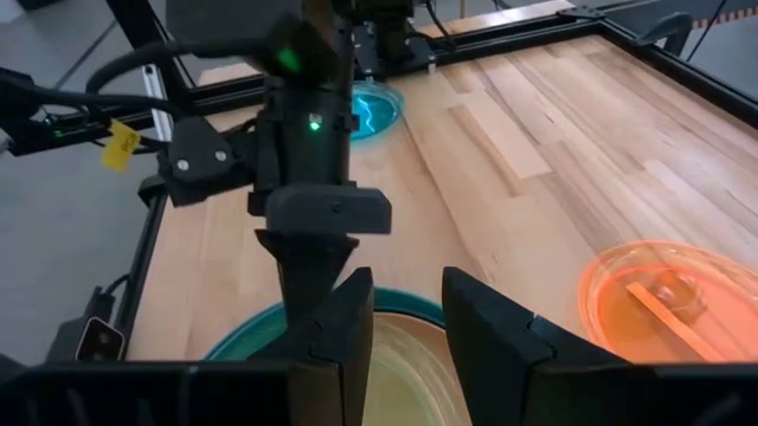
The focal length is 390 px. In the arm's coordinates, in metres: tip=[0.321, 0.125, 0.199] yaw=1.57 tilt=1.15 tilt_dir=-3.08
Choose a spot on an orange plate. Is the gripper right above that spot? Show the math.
Orange plate: at (663, 295)
Where the gripper would land: below the picture
Gap right in the picture ≈ 0.207 m
Gap up in the picture ≈ 0.120 m
Picture right, in the arm's axes = (cos(yaw), sin(yaw)) = (cos(1.57), sin(1.57)) = (0.001, 1.000)
Picture up, in the arm's axes = (-sin(yaw), cos(yaw)) = (-1.000, 0.001)
Move = gap right × picture right + gap up × picture up = 0.207 × (0.001, 1.000) + 0.120 × (-1.000, 0.001) = (-0.120, 0.207) m
Target = tip + move = (0.321, 0.125) + (-0.120, 0.207) = (0.201, 0.332) m
Distance to move = √((-0.120)² + 0.207²) = 0.239 m
Lined up (within 0.02 m)? 0.239 ≥ 0.02, so no
